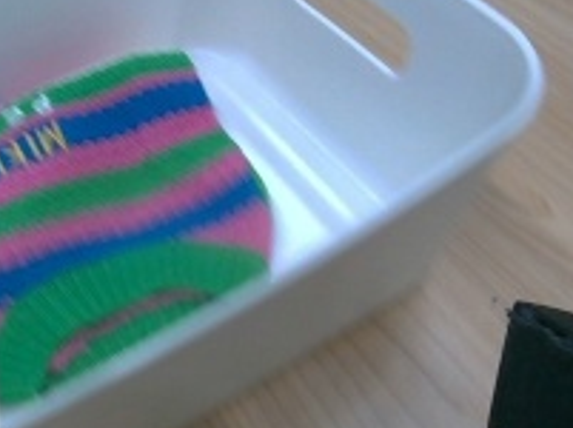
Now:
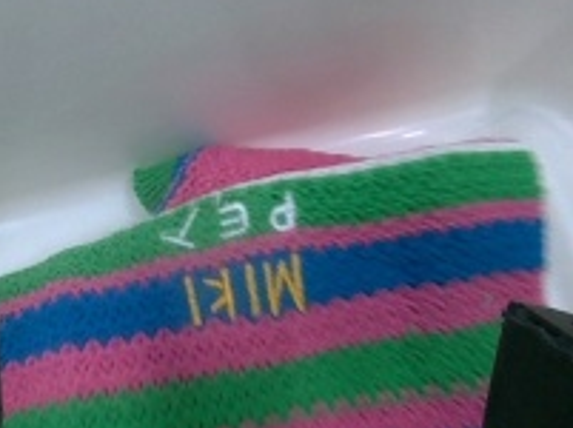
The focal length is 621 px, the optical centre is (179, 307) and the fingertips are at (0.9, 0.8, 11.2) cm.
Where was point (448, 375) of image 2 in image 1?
[175, 174]
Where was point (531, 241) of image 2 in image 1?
[195, 90]
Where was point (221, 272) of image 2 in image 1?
[13, 143]
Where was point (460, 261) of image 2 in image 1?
[155, 107]
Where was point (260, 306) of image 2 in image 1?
[41, 154]
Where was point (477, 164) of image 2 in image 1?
[152, 58]
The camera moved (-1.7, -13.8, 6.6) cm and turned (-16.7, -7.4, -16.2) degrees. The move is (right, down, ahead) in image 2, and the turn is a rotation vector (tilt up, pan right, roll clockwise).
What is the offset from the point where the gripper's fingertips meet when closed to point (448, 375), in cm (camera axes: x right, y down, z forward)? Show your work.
Match in image 1: (175, 174)
Lens distortion: small
Corrected for the turn = (175, 174) rotated by (16.7, 7.4, 16.2) degrees = (329, -18)
Parallax in y = -18 - 375 = -393 px
Pixels from centre = -18 - 307 = -325 px
Depth = (focal length · move down - pixels from centre · move ahead) / parallax = (621 · (-13.8) - (-325) · 6.6) / (-393) = (-8569.8 - (-2145)) / (-393) = -6424.8 / (-393) = 16.3 cm
Right of the camera = (x - centre x) · depth / focal length = (448 - 179) · 16.3 / 621 = 7.1 cm
Down from the camera = (y - centre y) · depth / focal length = (375 - 307) · 16.3 / 621 = 1.8 cm
From the fingertips = (right, down, depth) - fingertips = (7.1, 1.8, 16.3) - (0.9, 0.8, 11.2) = (6.2, 1.0, 5.1) cm
Would closing now pinch that exact spot? no
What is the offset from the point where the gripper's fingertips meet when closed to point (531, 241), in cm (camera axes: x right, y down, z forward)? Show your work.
Match in image 1: (195, 90)
Lens distortion: small
Corrected for the turn = (195, 90) rotated by (16.7, 7.4, 16.2) degrees = (385, -119)
Parallax in y = -119 - 241 = -360 px
Pixels from centre = -119 - 307 = -426 px
Depth = (focal length · move down - pixels from centre · move ahead) / parallax = (621 · (-13.8) - (-426) · 6.6) / (-360) = (-8569.8 - (-2811.6)) / (-360) = -5758.2 / (-360) = 16.0 cm
Right of the camera = (x - centre x) · depth / focal length = (531 - 179) · 16.0 / 621 = 9.1 cm
Down from the camera = (y - centre y) · depth / focal length = (241 - 307) · 16.0 / 621 = -1.7 cm
From the fingertips = (right, down, depth) - fingertips = (9.1, -1.7, 16.0) - (0.9, 0.8, 11.2) = (8.2, -2.5, 4.8) cm
Would closing now pinch that exact spot? no
